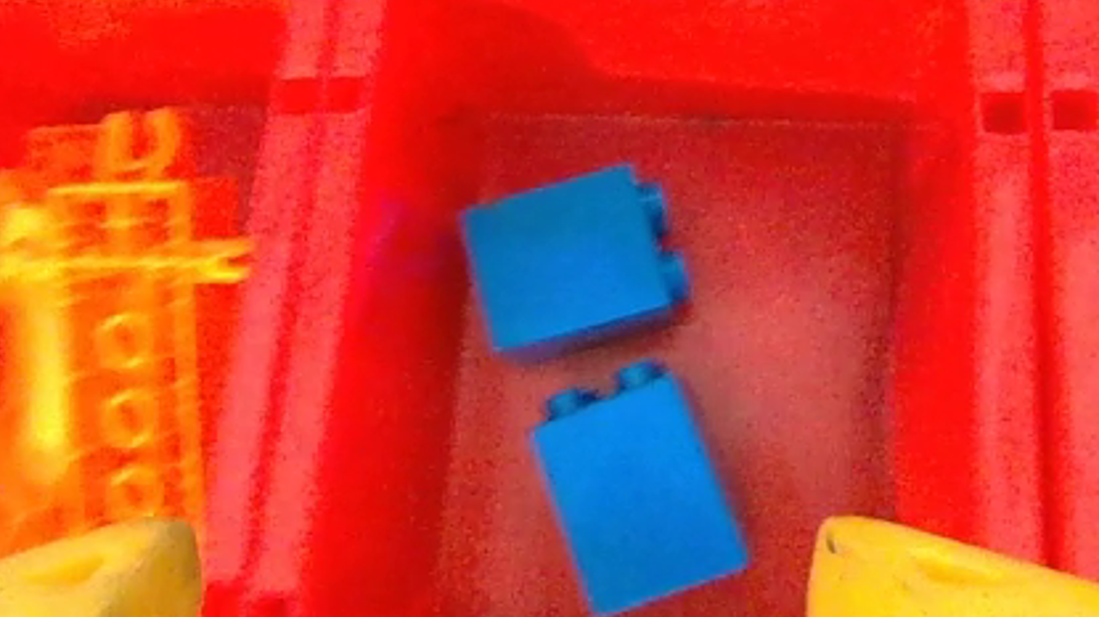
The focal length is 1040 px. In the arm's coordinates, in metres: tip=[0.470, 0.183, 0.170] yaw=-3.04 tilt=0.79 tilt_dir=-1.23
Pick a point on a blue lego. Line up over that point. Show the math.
Blue lego: pixel (631, 477)
Going straight down, the gripper lands at: (647, 537)
Gap right in the picture ~ -0.002 m
Gap up in the picture ~ 0.010 m
Picture right, in the arm's axes = (cos(yaw), sin(yaw)) = (cos(-3.04), sin(-3.04)) = (-0.995, -0.101)
Picture up, in the arm's axes = (-sin(yaw), cos(yaw)) = (0.101, -0.995)
Move = gap right * picture right + gap up * picture up = -0.002 * (-0.995, -0.101) + 0.010 * (0.101, -0.995) = (0.003, -0.010) m
Goal = tip + move = (0.470, 0.183) + (0.003, -0.010) = (0.473, 0.173) m
Length of the move = sqrt(0.003**2 + (-0.010)**2) = 0.010 m
Lined up before moving (within 0.02 m)? 0.010 < 0.02, so yes
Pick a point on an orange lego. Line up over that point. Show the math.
Orange lego: pixel (43, 374)
Going straight down, the gripper lands at: (647, 537)
Gap right in the picture ~ -0.132 m
Gap up in the picture ~ 0.034 m
Picture right, in the arm's axes = (cos(yaw), sin(yaw)) = (cos(-3.04), sin(-3.04)) = (-0.995, -0.101)
Picture up, in the arm's axes = (-sin(yaw), cos(yaw)) = (0.101, -0.995)
Move = gap right * picture right + gap up * picture up = -0.132 * (-0.995, -0.101) + 0.034 * (0.101, -0.995) = (0.135, -0.020) m
Goal = tip + move = (0.470, 0.183) + (0.135, -0.020) = (0.605, 0.163) m
Length of the move = sqrt(0.135**2 + (-0.020)**2) = 0.136 m
Lined up before moving (within 0.02 m)? 0.136 >= 0.02, so no
